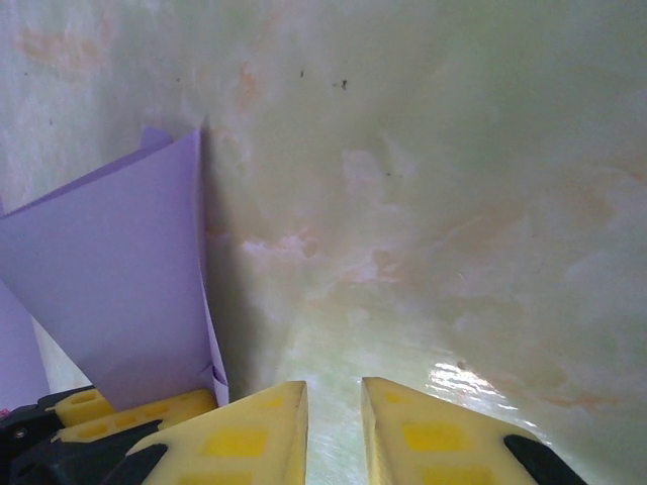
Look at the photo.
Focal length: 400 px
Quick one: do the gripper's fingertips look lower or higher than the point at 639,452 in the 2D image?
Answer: In the 2D image, the gripper's fingertips appear higher than the point at 639,452.
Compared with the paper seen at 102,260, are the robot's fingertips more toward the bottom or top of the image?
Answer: The robot's fingertips are nearer the bottom of the image than the paper seen at 102,260.
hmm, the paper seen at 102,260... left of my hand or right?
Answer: Left, no doubt.
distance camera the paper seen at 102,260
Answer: That's 15.3 cm.
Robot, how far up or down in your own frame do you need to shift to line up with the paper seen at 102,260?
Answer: About 0.2 cm up.
